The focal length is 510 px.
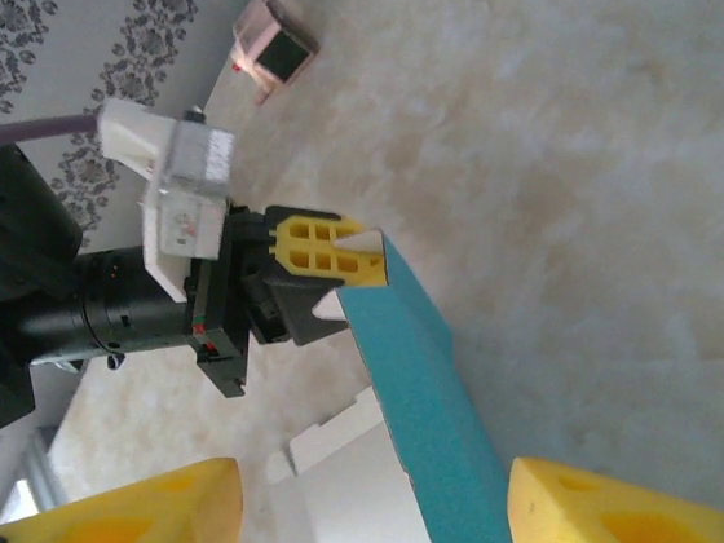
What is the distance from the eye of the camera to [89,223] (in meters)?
0.659

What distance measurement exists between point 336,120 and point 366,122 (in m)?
0.039

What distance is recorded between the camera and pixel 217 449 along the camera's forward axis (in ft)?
1.498

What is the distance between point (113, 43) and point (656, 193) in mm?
616

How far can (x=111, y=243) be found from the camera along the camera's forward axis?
2.245 feet

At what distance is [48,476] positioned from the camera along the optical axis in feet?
2.124

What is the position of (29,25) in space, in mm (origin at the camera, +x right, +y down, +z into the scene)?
(-360, -266, 563)

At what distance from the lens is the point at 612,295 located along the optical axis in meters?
0.282

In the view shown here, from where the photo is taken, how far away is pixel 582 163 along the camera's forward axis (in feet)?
1.035

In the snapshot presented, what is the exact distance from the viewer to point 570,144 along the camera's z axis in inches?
12.77

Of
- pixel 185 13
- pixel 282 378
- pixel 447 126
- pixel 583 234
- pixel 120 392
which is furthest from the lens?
pixel 185 13

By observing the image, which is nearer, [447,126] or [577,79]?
[577,79]

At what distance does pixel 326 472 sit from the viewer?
1.221 ft

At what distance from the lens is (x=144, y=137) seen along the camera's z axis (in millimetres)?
201

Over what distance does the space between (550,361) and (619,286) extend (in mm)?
58

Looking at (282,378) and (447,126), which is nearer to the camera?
(447,126)

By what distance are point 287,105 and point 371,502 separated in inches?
15.52

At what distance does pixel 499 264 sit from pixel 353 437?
16.2 cm

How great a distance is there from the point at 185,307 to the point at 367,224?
0.661 feet

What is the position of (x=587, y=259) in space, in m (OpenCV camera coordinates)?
(0.133, -0.007, 0.297)

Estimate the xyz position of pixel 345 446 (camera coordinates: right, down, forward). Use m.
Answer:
(-0.012, 0.128, 0.368)

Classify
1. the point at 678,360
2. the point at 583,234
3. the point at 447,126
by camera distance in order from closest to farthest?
the point at 678,360 → the point at 583,234 → the point at 447,126

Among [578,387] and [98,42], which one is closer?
[578,387]
